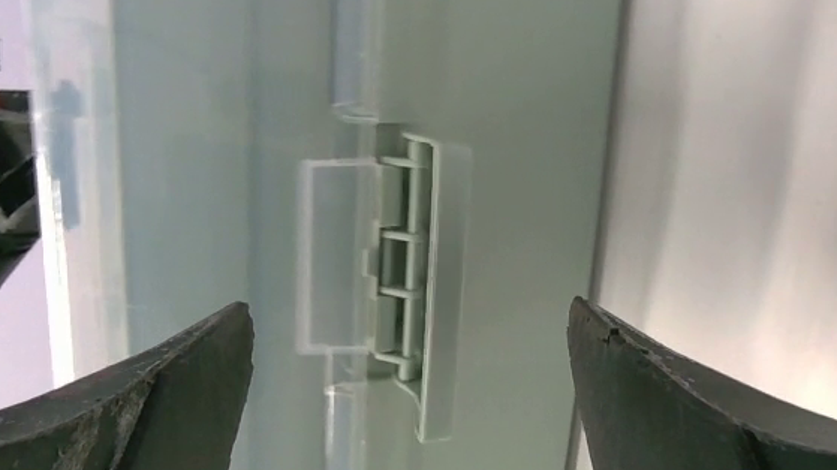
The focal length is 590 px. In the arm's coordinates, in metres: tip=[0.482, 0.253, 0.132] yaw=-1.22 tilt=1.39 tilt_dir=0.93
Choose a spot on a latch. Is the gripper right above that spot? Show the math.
Latch: at (421, 304)
Where the gripper would land: (734, 310)
Error right in the picture ≈ -0.048 m
Error up in the picture ≈ 0.002 m
Picture right, in the arm's axes = (cos(yaw), sin(yaw)) = (cos(-1.22), sin(-1.22)) = (0.344, -0.939)
Picture up, in the arm's axes = (-sin(yaw), cos(yaw)) = (0.939, 0.344)
Move = error right * picture right + error up * picture up = -0.048 * (0.344, -0.939) + 0.002 * (0.939, 0.344) = (-0.015, 0.046) m
New position = tip + move = (0.482, 0.253) + (-0.015, 0.046) = (0.467, 0.299) m
Length of the move = sqrt((-0.015)^2 + 0.046^2) = 0.048 m
Lined up (within 0.02 m)? 0.048 >= 0.02, so no
